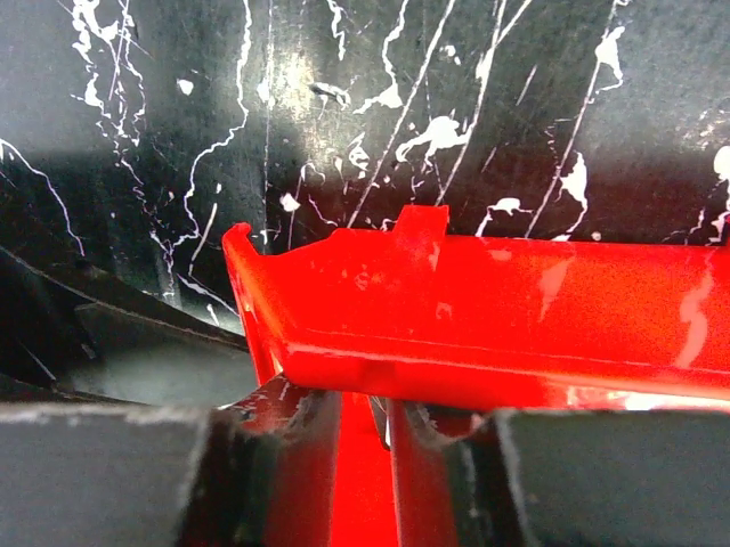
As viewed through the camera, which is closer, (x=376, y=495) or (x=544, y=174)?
(x=544, y=174)

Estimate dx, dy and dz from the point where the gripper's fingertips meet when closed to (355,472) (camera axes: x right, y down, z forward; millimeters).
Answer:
(-3, 51, 12)

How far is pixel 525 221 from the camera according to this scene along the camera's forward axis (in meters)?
0.138

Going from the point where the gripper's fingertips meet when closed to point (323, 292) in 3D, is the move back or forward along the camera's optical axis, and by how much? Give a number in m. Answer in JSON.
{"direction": "back", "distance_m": 0.050}

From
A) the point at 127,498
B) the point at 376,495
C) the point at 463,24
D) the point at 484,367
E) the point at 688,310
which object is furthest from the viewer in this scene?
the point at 376,495

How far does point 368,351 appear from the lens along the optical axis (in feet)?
0.253

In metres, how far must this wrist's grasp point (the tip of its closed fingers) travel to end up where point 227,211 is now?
0.067

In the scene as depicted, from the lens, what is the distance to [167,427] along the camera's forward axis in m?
0.037

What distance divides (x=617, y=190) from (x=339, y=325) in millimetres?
95

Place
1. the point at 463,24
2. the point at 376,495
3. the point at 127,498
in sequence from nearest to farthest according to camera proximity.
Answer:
the point at 127,498 < the point at 463,24 < the point at 376,495

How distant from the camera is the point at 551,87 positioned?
4.69 inches

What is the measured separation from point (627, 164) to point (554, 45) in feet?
0.127

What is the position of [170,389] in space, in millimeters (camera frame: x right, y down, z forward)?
(-69, 39, 155)

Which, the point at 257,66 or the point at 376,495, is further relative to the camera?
the point at 376,495

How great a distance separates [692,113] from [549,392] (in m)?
0.092

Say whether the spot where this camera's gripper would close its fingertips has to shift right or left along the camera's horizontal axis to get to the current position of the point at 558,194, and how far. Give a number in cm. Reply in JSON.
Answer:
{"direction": "right", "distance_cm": 5.8}

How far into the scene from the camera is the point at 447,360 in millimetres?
75

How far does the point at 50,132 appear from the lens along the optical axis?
0.161 m

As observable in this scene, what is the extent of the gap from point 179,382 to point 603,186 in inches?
5.90

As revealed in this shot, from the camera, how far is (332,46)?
12.6 centimetres

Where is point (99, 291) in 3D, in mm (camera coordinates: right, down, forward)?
(-82, 4, 135)

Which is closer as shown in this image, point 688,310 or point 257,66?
point 688,310

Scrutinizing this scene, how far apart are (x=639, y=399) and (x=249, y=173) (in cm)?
12.9

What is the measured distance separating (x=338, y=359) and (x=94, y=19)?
0.453ft

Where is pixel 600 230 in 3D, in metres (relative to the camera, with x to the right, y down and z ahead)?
(0.070, -0.014, 0.134)

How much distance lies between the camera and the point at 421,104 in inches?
5.07

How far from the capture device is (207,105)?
143mm
